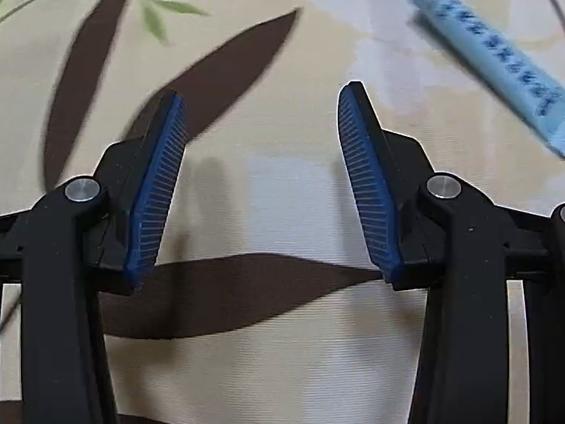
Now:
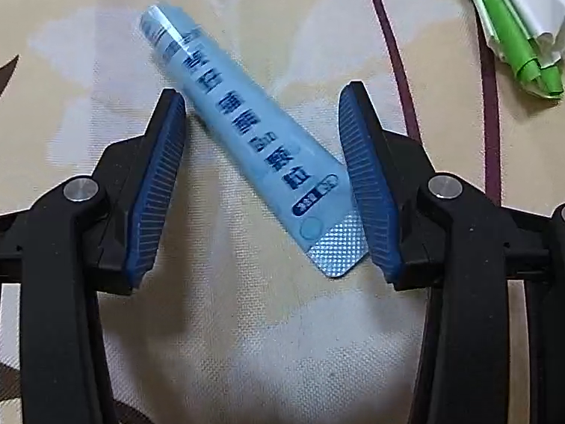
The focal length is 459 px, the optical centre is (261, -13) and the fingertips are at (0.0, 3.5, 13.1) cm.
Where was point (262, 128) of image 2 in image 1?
[517, 58]
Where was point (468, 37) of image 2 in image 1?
out of view
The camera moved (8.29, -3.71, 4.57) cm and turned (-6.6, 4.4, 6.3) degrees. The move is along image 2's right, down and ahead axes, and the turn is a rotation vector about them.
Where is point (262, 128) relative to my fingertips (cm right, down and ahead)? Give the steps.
In image 1: (517, 58)
Lens distortion: too large to triangulate
Estimated depth ≈ 11.1 cm
Right of the camera = (x - centre x) × depth / focal length = (262 - 261) × 11.1 / 459 = 0.0 cm
Down from the camera = (y - centre y) × depth / focal length = (128 - (-13)) × 11.1 / 459 = 3.4 cm
Offset = (right, down, depth) - fingertips = (0.0, 3.4, 11.1) - (0.0, 3.5, 13.1) = (0.0, -0.1, -2.0) cm
Between the fingers? yes
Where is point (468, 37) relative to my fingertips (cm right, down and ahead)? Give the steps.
In image 1: out of view, so can't triangulate
Estimated depth ≈ 14.0 cm
Right of the camera ≈ 6.9 cm
Down from the camera ≈ 1.6 cm
Offset = (right, down, depth) - fingertips = (6.9, 1.6, 14.0) - (0.0, 3.5, 13.1) = (6.9, -1.9, 0.9) cm
Between the fingers? no
